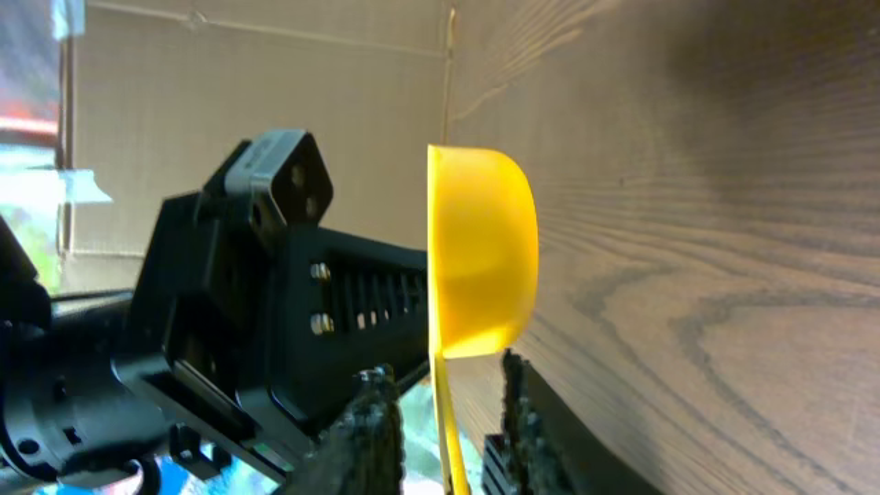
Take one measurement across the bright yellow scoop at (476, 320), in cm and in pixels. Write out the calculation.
Actual size ≈ 2.4 cm
Endpoints: (429, 320), (527, 320)
Size in pixels = 527 - 429 = 98 px
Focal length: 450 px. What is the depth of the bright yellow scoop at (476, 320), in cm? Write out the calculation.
Depth = focal length · actual size / size in pixels = 450 · 2.4 / 98 = 11.0 cm
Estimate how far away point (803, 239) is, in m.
0.182
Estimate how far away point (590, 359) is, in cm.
32.5
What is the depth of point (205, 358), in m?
0.115
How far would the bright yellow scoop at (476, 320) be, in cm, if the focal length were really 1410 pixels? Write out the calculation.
Depth = focal length · actual size / size in pixels = 1410 · 2.4 / 98 = 34.5 cm
